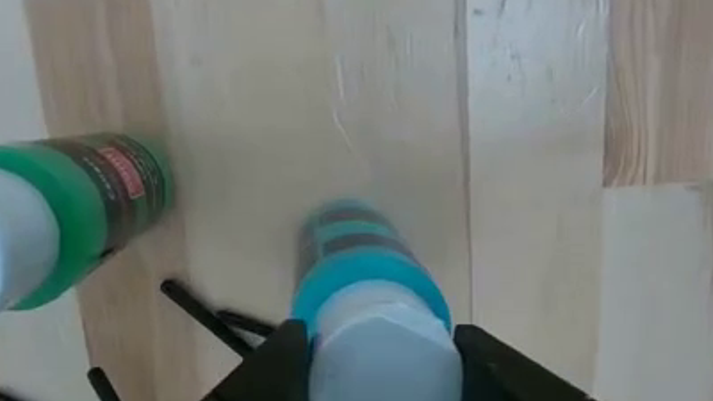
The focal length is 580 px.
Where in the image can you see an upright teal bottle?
(368,334)

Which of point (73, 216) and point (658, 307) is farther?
point (658, 307)

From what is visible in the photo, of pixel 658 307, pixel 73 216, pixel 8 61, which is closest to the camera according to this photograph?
pixel 73 216

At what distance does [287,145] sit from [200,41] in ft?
0.134

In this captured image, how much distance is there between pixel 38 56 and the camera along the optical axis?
0.177 metres

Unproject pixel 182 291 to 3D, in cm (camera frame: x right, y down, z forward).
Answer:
(-5.8, 3.0, 18.9)

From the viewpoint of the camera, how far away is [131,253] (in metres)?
0.188

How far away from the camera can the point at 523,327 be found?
0.656 ft

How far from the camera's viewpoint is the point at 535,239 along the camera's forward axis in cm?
19.5

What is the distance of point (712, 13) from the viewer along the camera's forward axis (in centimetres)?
18.7

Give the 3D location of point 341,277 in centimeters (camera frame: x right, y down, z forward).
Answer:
(-0.3, 1.5, 11.4)

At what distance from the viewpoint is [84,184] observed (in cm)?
12.0

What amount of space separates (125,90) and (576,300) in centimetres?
16.4

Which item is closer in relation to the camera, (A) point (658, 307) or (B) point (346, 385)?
(B) point (346, 385)

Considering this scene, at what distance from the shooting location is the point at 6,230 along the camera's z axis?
9.3 centimetres

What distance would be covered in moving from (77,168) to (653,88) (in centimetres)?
17.0

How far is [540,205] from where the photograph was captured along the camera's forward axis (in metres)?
0.194

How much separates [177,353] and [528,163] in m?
0.134
